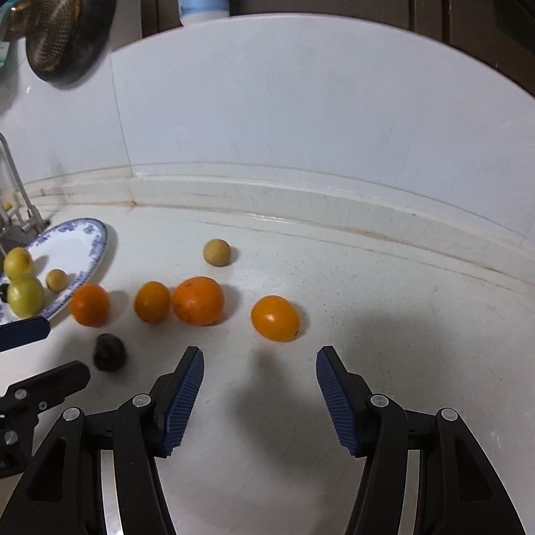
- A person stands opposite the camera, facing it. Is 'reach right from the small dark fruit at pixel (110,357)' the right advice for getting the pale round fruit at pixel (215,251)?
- no
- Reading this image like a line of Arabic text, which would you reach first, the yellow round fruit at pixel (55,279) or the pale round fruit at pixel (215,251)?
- the pale round fruit
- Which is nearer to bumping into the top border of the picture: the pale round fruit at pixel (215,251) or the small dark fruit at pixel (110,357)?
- the pale round fruit
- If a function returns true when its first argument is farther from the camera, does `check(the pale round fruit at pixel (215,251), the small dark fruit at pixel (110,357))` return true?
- yes
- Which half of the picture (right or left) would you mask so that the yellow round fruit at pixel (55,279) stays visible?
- right
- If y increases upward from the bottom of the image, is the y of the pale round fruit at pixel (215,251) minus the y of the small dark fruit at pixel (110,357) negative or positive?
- positive
